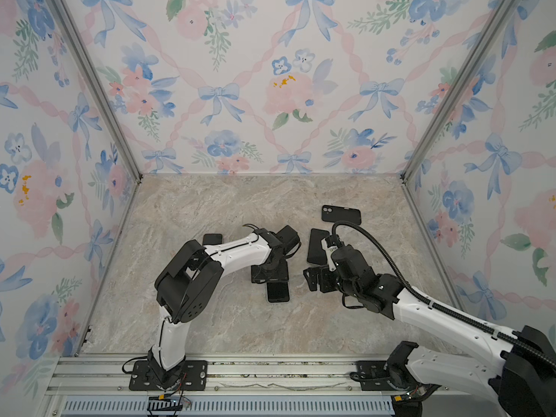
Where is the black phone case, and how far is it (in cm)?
(352, 216), 110.3 cm
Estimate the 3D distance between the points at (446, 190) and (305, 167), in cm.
53.4
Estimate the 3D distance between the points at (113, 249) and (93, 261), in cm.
11.4
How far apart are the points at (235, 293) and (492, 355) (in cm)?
64.1
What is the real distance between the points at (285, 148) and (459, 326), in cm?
85.3
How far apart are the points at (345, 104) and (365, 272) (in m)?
0.65
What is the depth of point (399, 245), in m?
1.02
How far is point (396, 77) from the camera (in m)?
0.94
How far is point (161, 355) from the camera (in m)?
0.61
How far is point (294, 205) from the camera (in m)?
1.13
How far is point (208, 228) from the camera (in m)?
1.06
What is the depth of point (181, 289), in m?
0.52
